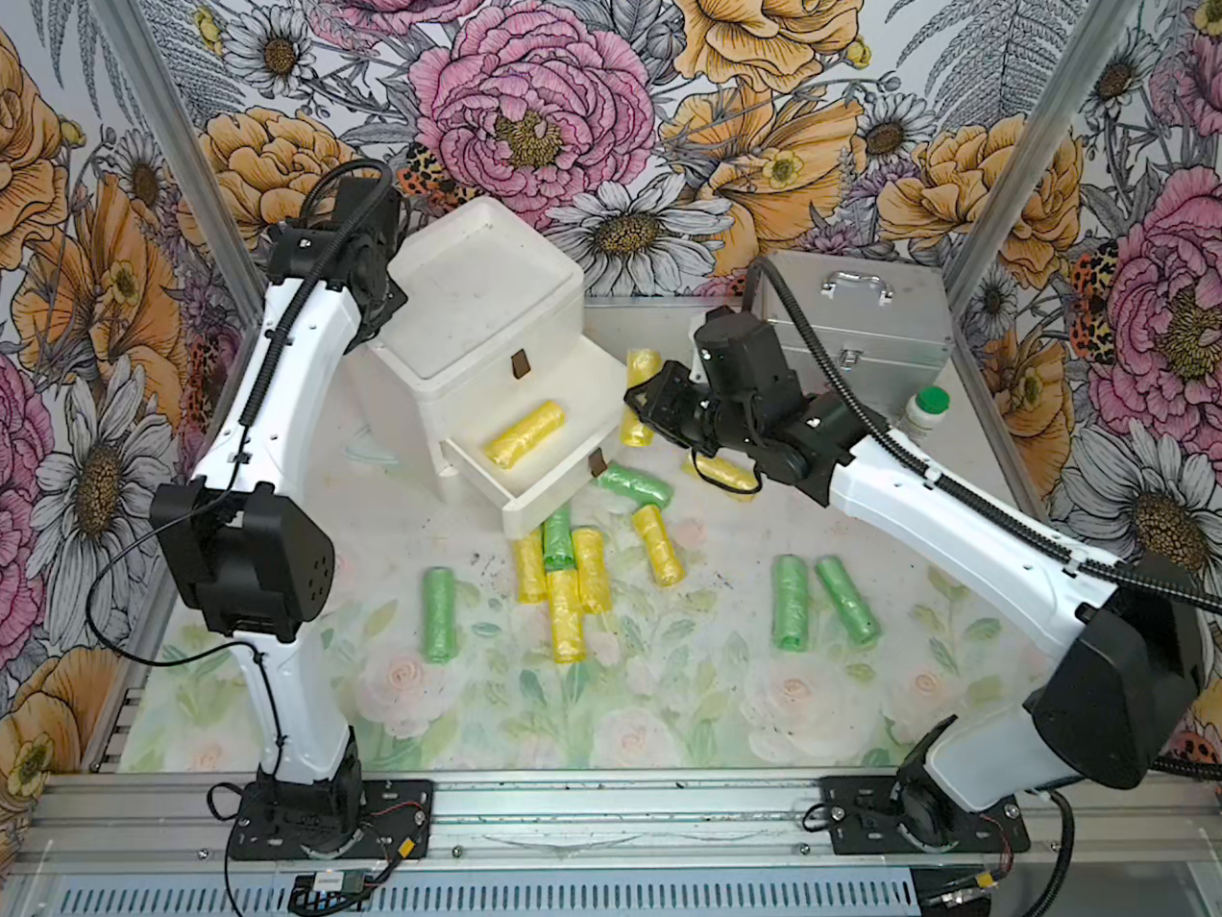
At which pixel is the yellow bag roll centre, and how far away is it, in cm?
(592, 551), 92.8 cm
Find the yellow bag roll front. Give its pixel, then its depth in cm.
(567, 584), 89.7 cm
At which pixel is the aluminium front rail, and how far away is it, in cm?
(463, 848), 74.5 cm
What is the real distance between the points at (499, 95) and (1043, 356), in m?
0.85
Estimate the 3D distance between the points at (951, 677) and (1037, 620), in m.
0.47
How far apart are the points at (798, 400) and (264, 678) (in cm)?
48.6
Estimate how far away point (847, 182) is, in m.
1.10
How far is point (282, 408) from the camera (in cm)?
52.4
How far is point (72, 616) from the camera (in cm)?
81.8
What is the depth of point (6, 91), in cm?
72.3
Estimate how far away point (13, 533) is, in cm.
73.7
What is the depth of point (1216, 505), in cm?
77.0
